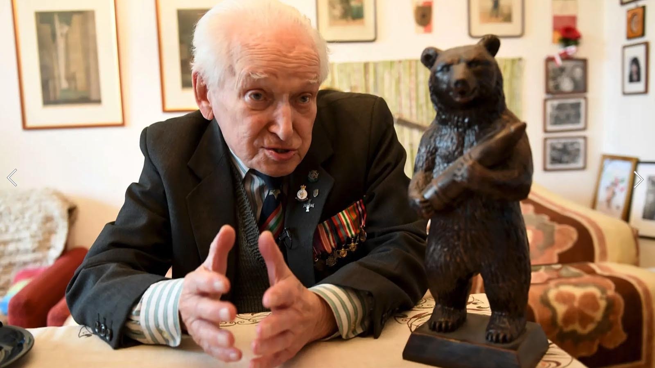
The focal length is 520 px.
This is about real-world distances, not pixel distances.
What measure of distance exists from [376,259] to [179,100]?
2.17 meters

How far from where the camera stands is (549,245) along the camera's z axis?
2.30 meters

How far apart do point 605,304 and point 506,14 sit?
1682mm

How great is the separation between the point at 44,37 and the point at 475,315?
9.03 feet

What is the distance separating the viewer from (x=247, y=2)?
1009 mm

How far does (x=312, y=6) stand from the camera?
279 cm

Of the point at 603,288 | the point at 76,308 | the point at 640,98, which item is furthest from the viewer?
the point at 640,98

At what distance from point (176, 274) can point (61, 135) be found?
204cm

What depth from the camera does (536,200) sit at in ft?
8.50

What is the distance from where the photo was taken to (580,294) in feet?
6.17

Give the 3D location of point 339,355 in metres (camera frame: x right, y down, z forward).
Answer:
(0.02, 0.25, 0.76)

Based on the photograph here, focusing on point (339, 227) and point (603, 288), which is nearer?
point (339, 227)

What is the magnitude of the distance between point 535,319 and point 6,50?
281cm

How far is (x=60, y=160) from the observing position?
280 cm

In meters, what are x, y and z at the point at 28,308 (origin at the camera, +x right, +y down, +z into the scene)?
(-1.17, 0.49, 2.04)

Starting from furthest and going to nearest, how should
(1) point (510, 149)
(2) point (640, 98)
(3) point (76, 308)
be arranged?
(2) point (640, 98), (3) point (76, 308), (1) point (510, 149)

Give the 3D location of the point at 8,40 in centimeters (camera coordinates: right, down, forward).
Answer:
(-165, -75, 271)

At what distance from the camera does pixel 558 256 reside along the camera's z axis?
7.47 feet

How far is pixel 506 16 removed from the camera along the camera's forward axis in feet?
9.38

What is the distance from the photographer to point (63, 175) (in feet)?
9.20

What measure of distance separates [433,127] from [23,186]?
8.94 ft

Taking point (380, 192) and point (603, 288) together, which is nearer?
point (380, 192)

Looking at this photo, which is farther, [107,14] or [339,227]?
[107,14]
